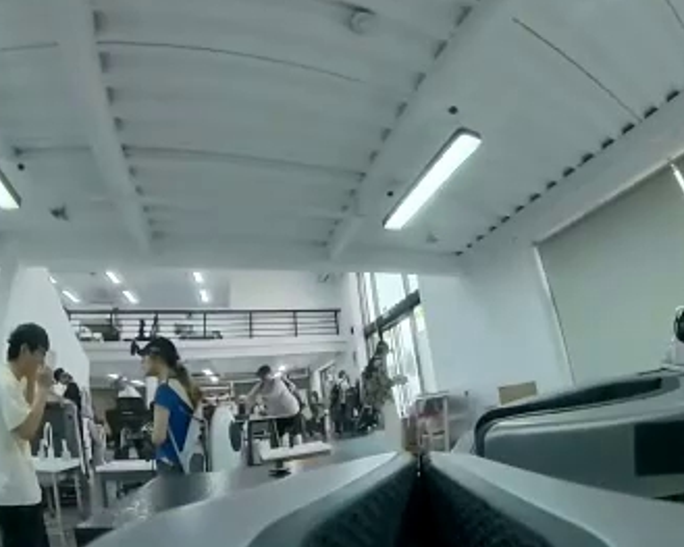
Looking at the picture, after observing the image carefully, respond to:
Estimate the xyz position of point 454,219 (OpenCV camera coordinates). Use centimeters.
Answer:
(144.5, -73.5, 391.3)

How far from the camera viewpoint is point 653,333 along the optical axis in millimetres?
2264

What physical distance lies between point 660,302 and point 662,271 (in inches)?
13.52

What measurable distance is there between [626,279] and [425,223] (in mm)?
2571

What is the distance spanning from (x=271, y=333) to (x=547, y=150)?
15.348ft

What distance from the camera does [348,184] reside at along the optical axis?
3.156m

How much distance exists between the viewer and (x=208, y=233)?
3.751 m

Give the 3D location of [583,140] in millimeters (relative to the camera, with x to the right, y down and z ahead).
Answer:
(2354, -1442, 2478)

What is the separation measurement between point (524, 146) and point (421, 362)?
415.5 cm

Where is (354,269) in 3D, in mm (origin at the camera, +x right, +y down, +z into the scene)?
(165, -59, 4309)

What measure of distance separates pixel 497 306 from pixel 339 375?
2.937 m

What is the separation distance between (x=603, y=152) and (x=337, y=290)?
4522mm

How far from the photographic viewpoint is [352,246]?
430.2 cm

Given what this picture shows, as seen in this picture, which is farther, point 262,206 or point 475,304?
point 475,304

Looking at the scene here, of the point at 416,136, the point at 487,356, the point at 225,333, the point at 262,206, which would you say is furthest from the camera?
the point at 225,333

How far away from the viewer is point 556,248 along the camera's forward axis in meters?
3.376

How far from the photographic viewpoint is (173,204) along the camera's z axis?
315.6 centimetres

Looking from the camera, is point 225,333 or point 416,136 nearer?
point 416,136

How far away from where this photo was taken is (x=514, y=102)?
2169mm

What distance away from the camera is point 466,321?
473.6cm

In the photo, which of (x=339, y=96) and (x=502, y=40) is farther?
(x=339, y=96)

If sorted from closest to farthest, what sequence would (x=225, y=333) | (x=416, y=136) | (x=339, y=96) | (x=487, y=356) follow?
(x=339, y=96) < (x=416, y=136) < (x=487, y=356) < (x=225, y=333)

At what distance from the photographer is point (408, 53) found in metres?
1.848
